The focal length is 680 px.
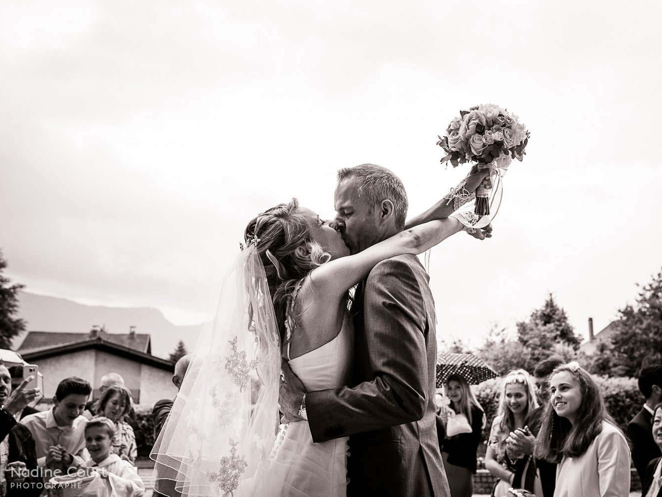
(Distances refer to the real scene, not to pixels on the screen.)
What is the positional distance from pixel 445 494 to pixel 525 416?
3682mm

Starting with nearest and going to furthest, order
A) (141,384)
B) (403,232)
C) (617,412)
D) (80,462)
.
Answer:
(403,232) < (80,462) < (617,412) < (141,384)

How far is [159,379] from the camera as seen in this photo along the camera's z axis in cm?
2455

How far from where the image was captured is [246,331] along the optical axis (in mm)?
3303

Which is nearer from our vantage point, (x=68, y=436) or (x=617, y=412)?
(x=68, y=436)

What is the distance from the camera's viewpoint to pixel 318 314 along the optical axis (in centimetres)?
315

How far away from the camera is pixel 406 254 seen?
3227 millimetres

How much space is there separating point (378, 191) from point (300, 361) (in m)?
0.95

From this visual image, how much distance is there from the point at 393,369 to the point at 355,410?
237mm

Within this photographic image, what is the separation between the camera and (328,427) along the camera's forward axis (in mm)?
2964

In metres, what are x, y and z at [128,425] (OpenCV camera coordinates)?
(-2.23, 1.95, 7.52)

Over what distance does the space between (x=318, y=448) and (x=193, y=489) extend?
0.59 metres

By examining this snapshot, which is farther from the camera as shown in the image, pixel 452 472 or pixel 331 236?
pixel 452 472

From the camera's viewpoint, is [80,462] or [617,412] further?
[617,412]

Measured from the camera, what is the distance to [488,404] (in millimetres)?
18815

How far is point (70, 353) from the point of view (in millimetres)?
24877

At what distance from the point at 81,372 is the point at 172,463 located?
23.7 m

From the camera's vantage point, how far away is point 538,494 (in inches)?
212

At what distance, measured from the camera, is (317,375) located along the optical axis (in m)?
3.13

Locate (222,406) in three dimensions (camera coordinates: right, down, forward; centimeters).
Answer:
(-51, 73, 318)

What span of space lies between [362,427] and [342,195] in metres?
1.20

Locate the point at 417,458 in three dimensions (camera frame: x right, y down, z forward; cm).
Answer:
(39, 94, 304)

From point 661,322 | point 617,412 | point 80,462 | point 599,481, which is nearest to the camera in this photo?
point 599,481
